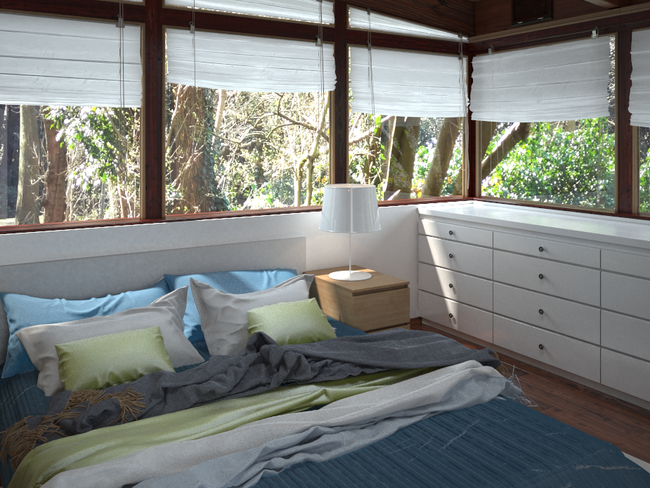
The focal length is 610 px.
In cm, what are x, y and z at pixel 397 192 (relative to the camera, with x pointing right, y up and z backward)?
(56, 40, -476)

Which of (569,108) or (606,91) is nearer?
(606,91)

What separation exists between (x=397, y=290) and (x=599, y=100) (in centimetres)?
183

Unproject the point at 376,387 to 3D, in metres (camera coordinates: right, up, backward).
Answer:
(0.22, -0.59, -2.71)

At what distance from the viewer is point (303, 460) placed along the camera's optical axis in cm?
224

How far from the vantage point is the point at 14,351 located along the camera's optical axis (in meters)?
3.03

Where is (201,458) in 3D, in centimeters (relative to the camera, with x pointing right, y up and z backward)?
(-41, -70, -218)

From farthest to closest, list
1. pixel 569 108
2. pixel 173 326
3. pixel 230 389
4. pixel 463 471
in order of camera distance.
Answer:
pixel 569 108 > pixel 173 326 > pixel 230 389 > pixel 463 471

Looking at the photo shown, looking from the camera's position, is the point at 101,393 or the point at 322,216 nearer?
the point at 101,393

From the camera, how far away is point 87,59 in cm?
340

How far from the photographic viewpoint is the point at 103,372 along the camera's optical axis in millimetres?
2763

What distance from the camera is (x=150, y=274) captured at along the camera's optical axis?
365 centimetres

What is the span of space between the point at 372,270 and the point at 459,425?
1.83m

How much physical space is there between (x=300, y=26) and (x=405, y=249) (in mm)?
1827

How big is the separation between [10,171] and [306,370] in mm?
1982

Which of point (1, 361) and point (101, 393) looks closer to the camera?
point (101, 393)

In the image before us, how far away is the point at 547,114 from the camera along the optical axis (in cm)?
433

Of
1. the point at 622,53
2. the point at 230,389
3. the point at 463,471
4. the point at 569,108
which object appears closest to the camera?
the point at 463,471

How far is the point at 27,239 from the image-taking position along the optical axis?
331cm

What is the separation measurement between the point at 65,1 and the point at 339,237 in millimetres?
2301

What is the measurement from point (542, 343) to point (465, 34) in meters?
2.55

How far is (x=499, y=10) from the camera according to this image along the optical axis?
4.74 m

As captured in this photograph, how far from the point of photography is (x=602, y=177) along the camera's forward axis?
162 inches
